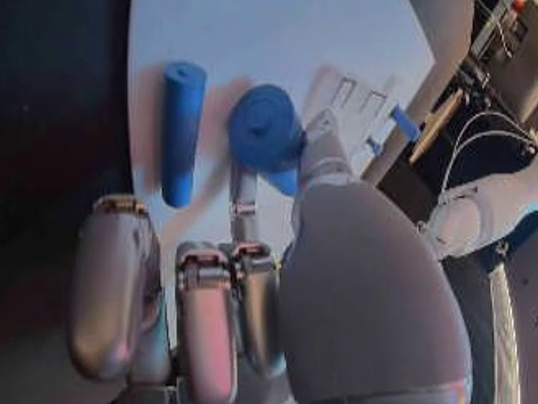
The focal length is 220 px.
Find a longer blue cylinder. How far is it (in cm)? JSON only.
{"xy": [182, 131], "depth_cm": 7.2}
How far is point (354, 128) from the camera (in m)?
0.170
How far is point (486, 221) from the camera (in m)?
0.331
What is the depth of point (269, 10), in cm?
7.9
